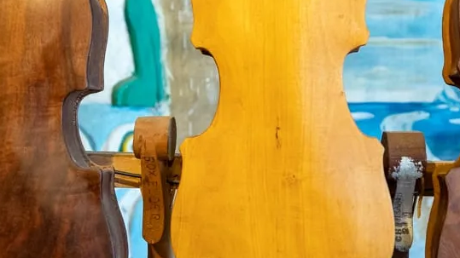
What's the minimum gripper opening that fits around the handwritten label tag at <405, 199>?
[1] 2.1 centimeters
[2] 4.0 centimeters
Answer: 1
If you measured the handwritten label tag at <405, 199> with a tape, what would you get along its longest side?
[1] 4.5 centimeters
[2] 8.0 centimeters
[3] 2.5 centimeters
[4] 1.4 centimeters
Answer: 2
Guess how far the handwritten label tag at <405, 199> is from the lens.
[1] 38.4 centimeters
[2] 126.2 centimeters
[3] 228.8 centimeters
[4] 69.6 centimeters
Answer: 4
